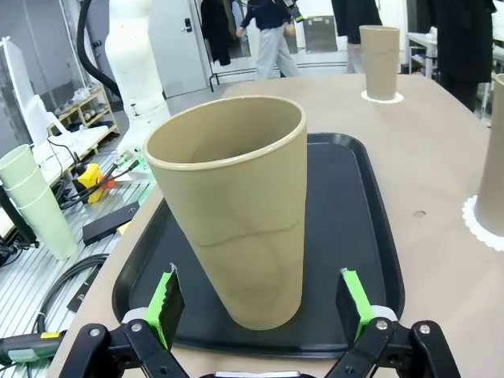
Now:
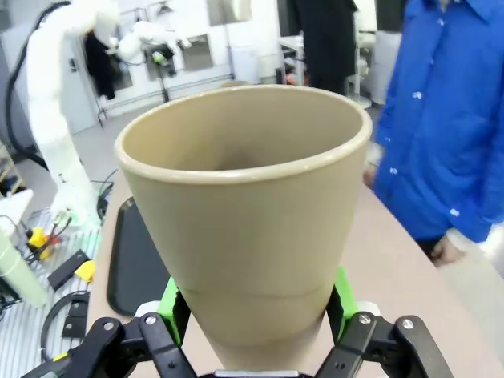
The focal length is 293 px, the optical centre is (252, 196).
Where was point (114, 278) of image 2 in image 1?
[143, 253]
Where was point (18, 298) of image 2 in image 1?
[34, 241]
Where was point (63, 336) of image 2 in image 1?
[69, 308]
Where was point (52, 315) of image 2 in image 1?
[69, 274]
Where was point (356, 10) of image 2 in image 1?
[494, 10]
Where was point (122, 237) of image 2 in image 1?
hidden
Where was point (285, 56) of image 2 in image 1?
[413, 52]
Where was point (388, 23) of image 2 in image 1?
out of view
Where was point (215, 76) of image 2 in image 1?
[336, 61]
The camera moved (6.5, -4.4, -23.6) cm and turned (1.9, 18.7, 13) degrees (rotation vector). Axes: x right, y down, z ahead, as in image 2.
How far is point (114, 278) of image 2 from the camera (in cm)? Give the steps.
Same point in image 1: (143, 253)
Lens distortion: too large to triangulate
Estimated depth ≈ 48.0 cm
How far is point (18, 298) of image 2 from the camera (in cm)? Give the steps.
Same point in image 1: (34, 241)
Lens distortion: too large to triangulate
Estimated depth ≈ 53.8 cm
